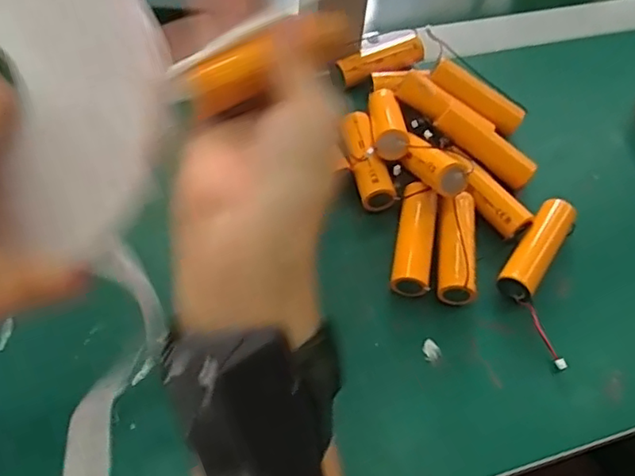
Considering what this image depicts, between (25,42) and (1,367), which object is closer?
(25,42)

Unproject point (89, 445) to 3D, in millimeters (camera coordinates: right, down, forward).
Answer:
(-94, 85, 244)

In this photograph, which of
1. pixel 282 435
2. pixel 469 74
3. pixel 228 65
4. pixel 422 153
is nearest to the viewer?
pixel 282 435

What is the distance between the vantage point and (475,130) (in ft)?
1.270

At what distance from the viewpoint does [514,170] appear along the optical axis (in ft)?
1.278

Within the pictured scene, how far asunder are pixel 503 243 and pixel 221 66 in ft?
0.718

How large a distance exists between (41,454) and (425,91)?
31.5 cm

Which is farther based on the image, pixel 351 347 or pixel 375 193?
pixel 375 193

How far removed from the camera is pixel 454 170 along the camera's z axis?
343 mm

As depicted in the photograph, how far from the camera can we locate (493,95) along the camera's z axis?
1.355 feet

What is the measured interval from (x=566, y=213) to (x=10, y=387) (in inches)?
13.43

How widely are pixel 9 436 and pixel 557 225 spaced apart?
33.4cm

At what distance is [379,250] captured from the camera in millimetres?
372

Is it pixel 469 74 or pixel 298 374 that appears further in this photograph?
pixel 469 74

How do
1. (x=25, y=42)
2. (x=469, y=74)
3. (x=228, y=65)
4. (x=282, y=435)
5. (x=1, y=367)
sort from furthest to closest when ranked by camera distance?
(x=469, y=74)
(x=1, y=367)
(x=228, y=65)
(x=25, y=42)
(x=282, y=435)

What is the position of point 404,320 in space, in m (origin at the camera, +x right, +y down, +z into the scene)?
(0.051, 0.048, 0.346)

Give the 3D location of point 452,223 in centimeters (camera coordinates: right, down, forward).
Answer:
(8.2, -0.9, 36.0)

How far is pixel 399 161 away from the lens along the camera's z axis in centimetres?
37.6

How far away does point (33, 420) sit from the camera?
1.019 feet

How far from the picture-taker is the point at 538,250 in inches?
14.26

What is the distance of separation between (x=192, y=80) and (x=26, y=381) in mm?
196

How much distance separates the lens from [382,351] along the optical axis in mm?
335

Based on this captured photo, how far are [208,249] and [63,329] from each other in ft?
0.585
